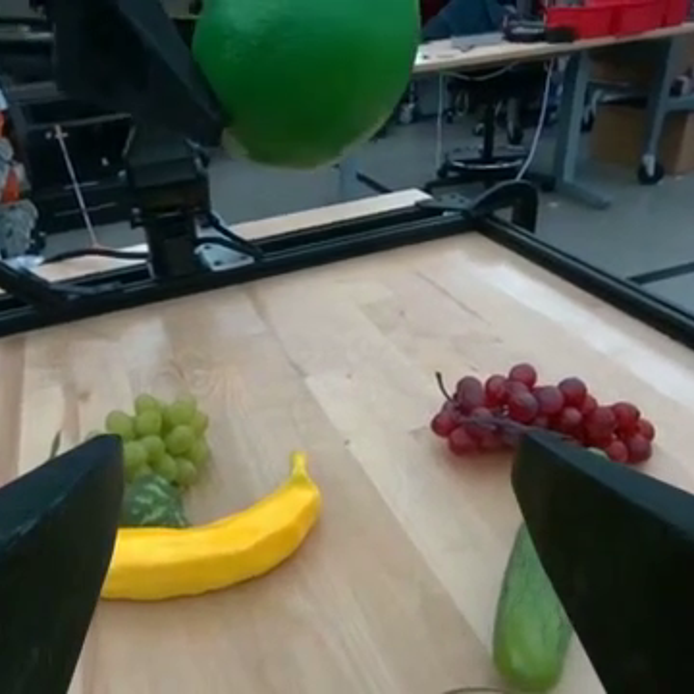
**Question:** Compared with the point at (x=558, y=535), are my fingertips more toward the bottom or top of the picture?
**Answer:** top

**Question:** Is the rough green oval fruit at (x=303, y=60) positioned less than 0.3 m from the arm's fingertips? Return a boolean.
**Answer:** true

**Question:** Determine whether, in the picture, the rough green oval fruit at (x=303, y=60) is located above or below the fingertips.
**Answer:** above

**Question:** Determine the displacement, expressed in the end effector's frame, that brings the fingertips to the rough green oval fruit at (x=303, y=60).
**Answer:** right: 0.003 m; up: 0.071 m; forward: 0.103 m

